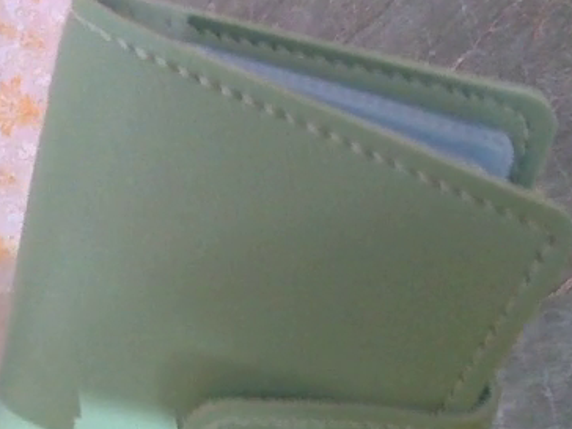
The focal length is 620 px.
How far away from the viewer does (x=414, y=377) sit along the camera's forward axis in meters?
0.087

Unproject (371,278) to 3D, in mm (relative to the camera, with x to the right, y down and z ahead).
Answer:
(12, 9, 84)

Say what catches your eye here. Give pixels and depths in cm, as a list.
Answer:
- card holder [272,264]: 8.7 cm

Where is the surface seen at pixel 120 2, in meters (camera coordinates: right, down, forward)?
(-0.023, -0.030, 0.088)

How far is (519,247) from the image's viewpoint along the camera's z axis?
0.261 ft

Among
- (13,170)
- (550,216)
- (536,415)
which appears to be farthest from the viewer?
(13,170)

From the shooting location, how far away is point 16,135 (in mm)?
607

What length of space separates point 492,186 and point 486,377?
28 millimetres

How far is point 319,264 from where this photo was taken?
0.085 m

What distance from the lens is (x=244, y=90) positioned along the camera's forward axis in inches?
3.19

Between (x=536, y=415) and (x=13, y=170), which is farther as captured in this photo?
(x=13, y=170)

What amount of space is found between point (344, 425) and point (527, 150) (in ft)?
0.160

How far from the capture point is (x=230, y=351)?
0.303 ft

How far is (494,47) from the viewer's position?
0.283 meters

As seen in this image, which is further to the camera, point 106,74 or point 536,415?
point 536,415

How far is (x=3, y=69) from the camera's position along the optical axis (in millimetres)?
604

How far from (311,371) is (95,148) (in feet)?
0.147

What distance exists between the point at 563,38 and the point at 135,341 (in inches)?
9.10
